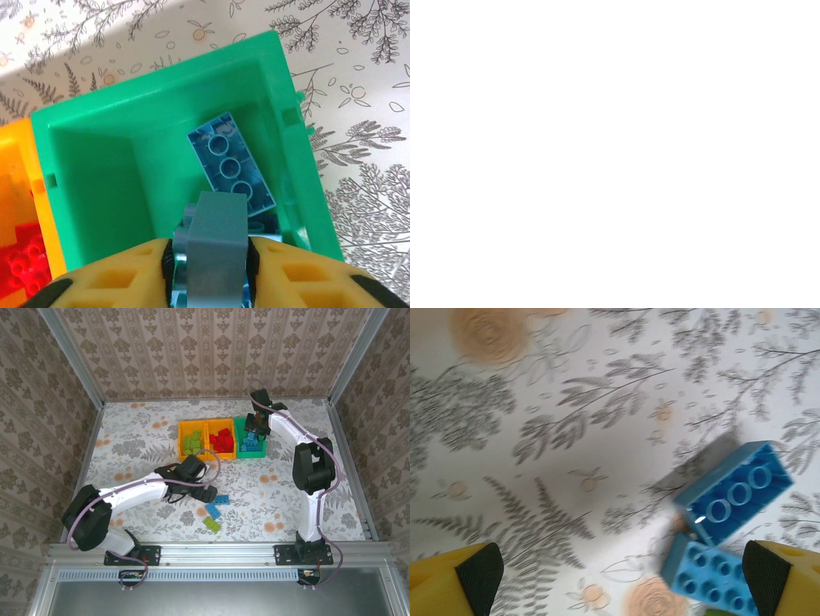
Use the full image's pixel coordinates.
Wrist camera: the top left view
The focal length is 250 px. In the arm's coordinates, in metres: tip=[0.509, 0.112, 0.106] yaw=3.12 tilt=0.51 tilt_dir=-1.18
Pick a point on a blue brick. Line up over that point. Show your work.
Blue brick: at (215, 230)
Spot straight below the gripper: (209, 249)
Error right in the picture ≈ 0.005 m
Error up in the picture ≈ 0.011 m
Picture right, in the arm's axes = (cos(yaw), sin(yaw)) = (cos(3.12), sin(3.12)) = (-1.000, 0.022)
Picture up, in the arm's axes = (-sin(yaw), cos(yaw)) = (-0.022, -1.000)
Move = error right × picture right + error up × picture up = 0.005 × (-1.000, 0.022) + 0.011 × (-0.022, -1.000) = (-0.005, -0.011) m
New position = tip + move = (0.509, 0.112) + (-0.005, -0.011) = (0.504, 0.101) m
Distance to move = √((-0.005)² + (-0.011)²) = 0.012 m
Lined up to begin with (within 0.02 m)? 0.012 < 0.02, so yes
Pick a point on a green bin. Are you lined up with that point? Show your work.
Green bin: at (96, 148)
Spot straight below the gripper: (209, 249)
Error right in the picture ≈ -0.073 m
Error up in the picture ≈ 0.041 m
Picture right, in the arm's axes = (cos(yaw), sin(yaw)) = (cos(3.12), sin(3.12)) = (-1.000, 0.022)
Picture up, in the arm's axes = (-sin(yaw), cos(yaw)) = (-0.022, -1.000)
Move = error right × picture right + error up × picture up = -0.073 × (-1.000, 0.022) + 0.041 × (-0.022, -1.000) = (0.072, -0.043) m
New position = tip + move = (0.509, 0.112) + (0.072, -0.043) = (0.581, 0.069) m
Distance to move = √(0.072² + (-0.043)²) = 0.084 m
Lined up (within 0.02 m)? 0.084 ≥ 0.02, so no
